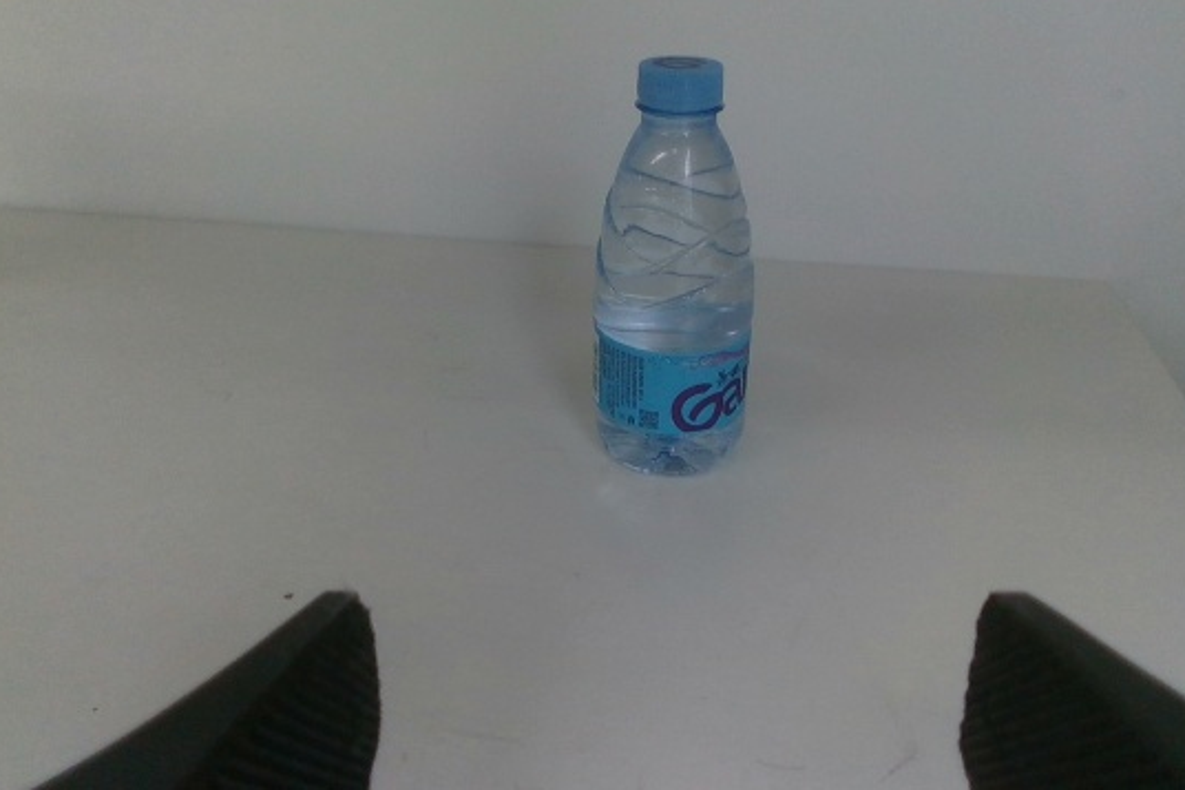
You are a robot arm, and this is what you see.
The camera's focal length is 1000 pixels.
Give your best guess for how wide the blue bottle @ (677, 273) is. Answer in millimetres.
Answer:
Approximately 62mm.
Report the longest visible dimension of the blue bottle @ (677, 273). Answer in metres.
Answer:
Around 0.166m, longest side.
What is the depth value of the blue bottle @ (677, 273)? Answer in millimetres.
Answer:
378mm or so.
